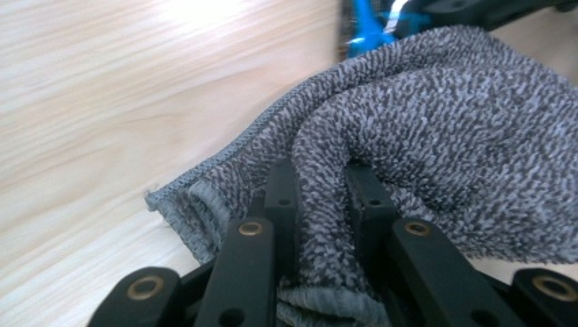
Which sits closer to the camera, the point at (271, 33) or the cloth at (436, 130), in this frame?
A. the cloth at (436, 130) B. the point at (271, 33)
A. the cloth at (436, 130)
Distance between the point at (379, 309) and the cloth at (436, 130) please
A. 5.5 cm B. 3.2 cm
A. 5.5 cm
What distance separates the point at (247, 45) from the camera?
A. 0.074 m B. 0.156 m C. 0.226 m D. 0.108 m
B. 0.156 m
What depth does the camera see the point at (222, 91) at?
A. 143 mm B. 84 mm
A. 143 mm
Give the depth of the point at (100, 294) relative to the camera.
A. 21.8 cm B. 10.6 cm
B. 10.6 cm
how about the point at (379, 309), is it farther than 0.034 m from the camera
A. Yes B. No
A. Yes
